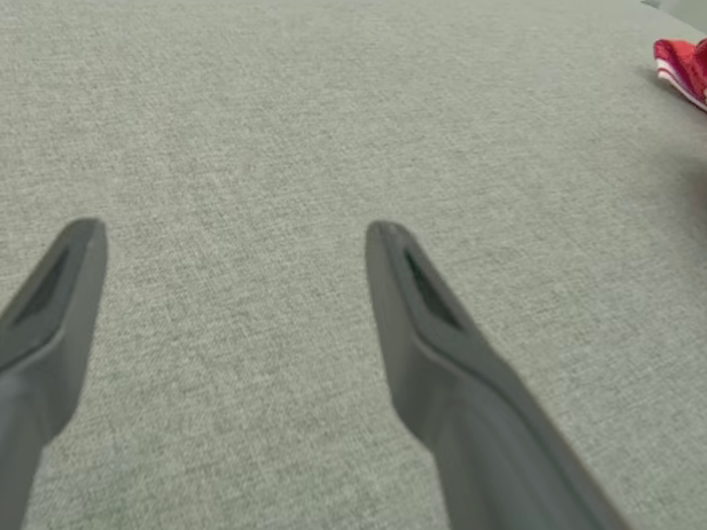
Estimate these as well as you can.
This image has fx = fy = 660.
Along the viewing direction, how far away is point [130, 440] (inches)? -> approx. 5.8 inches
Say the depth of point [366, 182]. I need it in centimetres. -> approx. 24.3 centimetres
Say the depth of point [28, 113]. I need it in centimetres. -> approx. 20.9 centimetres
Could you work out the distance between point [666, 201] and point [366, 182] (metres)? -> approx. 0.144 metres
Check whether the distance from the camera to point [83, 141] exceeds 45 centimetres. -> no
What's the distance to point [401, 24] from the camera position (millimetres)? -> approx. 375 millimetres
